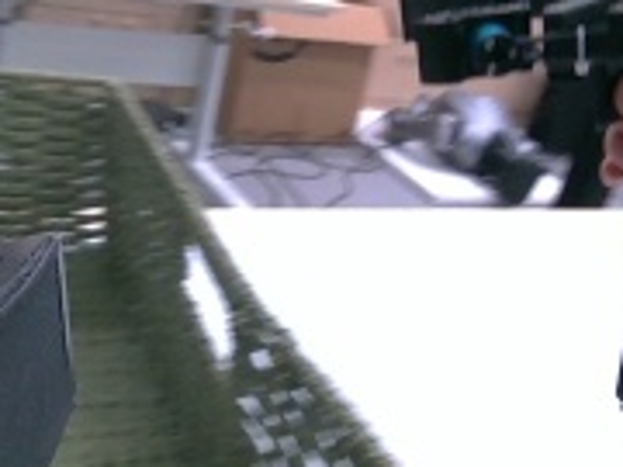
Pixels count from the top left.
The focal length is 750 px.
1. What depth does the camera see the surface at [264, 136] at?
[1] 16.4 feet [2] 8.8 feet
[2] 8.8 feet
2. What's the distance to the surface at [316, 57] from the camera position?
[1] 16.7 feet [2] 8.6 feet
[2] 8.6 feet
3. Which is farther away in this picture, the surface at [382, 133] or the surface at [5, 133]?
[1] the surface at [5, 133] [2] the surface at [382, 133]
[2] the surface at [382, 133]
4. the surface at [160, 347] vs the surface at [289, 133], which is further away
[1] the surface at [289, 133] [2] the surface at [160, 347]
[1] the surface at [289, 133]
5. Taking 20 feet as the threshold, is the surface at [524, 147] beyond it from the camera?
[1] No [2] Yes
[1] No
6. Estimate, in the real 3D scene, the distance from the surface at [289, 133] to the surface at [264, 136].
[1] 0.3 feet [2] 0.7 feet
[1] 0.3 feet
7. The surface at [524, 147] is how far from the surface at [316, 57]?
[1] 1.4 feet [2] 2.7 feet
[2] 2.7 feet
